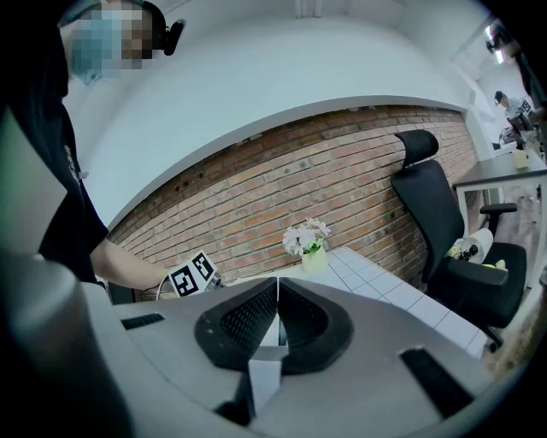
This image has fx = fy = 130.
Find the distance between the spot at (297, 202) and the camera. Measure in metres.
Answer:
About 0.621 metres.
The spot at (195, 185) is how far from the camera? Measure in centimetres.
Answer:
Approximately 67.6 centimetres.
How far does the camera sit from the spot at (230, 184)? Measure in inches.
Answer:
About 25.8 inches.
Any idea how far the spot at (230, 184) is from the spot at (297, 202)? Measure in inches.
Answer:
About 14.2 inches.
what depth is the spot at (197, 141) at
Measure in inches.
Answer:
20.5 inches, roughly.
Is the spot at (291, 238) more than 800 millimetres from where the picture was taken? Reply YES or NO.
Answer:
NO
